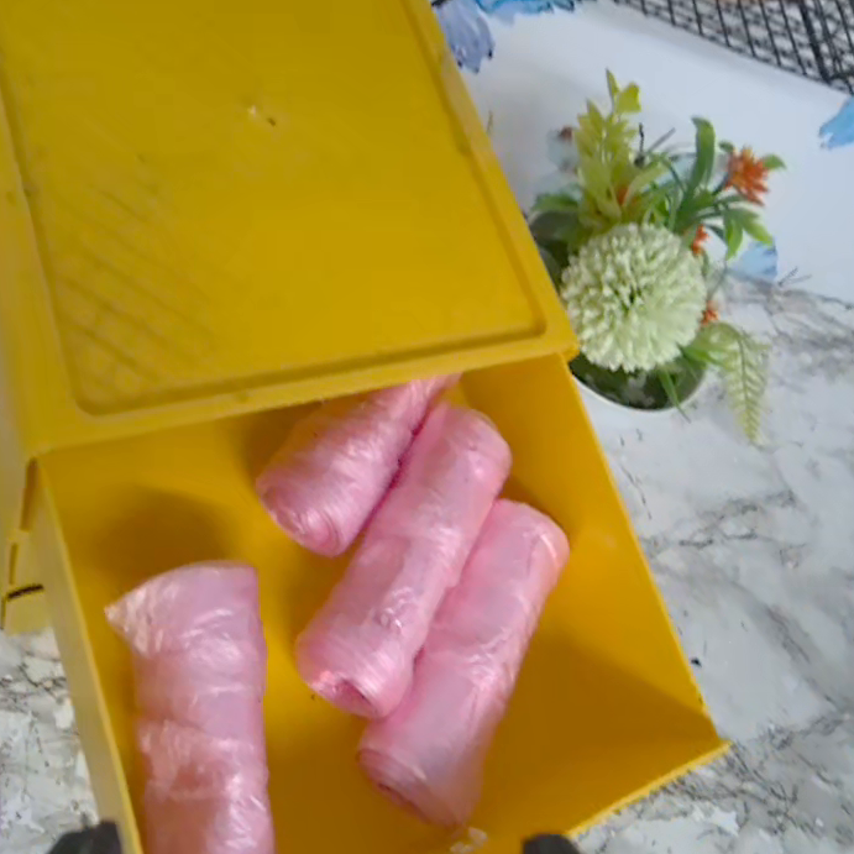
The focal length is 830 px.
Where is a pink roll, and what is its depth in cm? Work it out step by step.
Position in the image: (354, 654)
Opposite edges: (363, 534), (452, 585)
Span in pixels = sqrt((452 - 363)**2 + (585 - 534)**2) = 103 px
Real span ~ 3.3 cm
Distance = focal length * real span / span in pixels = 830 * 3.3 / 103 = 26.6 cm
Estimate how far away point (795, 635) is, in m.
0.560
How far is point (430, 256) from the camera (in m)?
0.275
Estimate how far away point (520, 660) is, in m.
0.282
